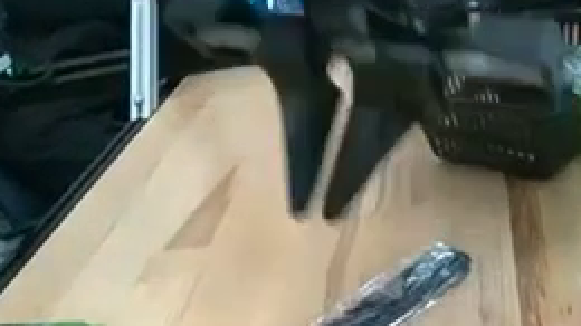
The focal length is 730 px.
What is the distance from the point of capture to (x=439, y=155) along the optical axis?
0.475 metres

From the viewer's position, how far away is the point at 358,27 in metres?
0.299

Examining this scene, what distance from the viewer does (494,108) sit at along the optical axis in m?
0.422

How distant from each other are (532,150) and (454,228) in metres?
0.067

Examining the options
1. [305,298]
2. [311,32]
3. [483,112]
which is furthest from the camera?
[483,112]

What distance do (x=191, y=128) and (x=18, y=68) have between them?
35.9 cm

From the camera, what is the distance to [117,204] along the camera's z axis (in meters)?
0.541

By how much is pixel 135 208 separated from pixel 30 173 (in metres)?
1.136

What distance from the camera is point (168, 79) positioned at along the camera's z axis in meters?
0.790

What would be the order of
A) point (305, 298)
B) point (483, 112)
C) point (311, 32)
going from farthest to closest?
1. point (483, 112)
2. point (305, 298)
3. point (311, 32)

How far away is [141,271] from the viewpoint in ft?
1.465

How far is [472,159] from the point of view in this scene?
0.452m

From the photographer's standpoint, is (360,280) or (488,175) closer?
(360,280)

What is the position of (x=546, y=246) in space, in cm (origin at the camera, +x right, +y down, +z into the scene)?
(13.2, 4.3, 36.4)

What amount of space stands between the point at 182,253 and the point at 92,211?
4.86 inches

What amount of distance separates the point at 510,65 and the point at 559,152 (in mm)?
149

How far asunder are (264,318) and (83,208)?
0.234 m

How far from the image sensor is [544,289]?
0.335m

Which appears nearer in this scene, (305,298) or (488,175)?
(305,298)

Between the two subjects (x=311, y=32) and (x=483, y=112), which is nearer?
(x=311, y=32)

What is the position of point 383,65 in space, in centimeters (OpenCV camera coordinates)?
(3.9, -3.9, 30.2)

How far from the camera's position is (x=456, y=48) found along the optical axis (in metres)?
0.295

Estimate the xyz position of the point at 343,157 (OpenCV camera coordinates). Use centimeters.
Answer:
(2.3, -0.2, 31.4)
